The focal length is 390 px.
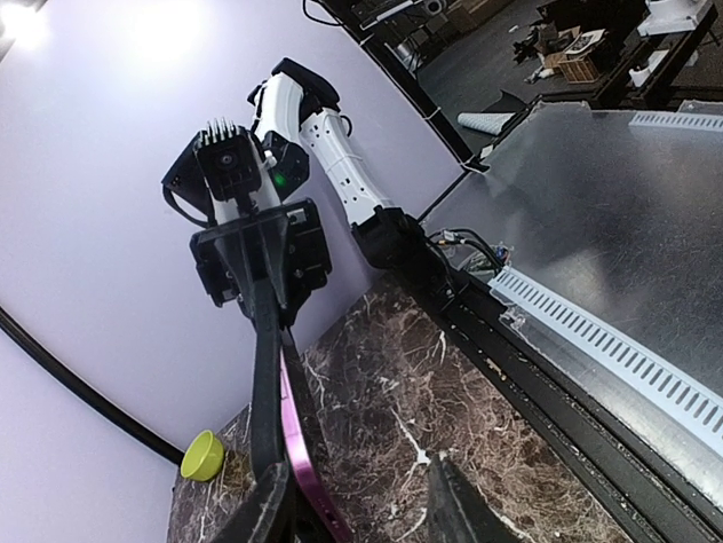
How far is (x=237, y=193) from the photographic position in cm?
25.1

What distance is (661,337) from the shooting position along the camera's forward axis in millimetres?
285

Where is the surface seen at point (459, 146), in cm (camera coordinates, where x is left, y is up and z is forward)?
(-20.8, 26.5, 78.7)

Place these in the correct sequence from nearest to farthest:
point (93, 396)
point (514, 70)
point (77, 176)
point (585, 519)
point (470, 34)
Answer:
point (585, 519)
point (77, 176)
point (93, 396)
point (514, 70)
point (470, 34)

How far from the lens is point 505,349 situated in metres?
0.43

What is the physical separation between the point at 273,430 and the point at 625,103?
0.75 m

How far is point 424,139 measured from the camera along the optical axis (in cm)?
78.2

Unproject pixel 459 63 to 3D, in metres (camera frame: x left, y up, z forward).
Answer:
(-1.384, 2.902, 4.869)

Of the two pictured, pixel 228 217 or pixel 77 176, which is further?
pixel 77 176

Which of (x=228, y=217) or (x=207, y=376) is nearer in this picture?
(x=228, y=217)

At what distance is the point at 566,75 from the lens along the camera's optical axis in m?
2.52

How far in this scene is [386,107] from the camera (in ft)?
2.44

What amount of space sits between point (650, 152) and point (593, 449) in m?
0.42

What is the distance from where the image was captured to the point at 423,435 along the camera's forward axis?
0.42m

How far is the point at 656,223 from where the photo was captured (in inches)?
14.39

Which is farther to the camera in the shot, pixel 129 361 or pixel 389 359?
pixel 129 361

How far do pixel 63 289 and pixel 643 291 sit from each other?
3.354 ft

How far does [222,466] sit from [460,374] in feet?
1.72

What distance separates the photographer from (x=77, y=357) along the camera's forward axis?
2.477 ft

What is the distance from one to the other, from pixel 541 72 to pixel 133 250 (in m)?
3.56

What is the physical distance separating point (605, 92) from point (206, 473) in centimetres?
105.4

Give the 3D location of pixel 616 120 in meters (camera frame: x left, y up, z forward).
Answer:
(-0.438, 0.257, 0.543)

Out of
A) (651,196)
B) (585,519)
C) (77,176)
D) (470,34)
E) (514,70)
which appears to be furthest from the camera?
(470,34)
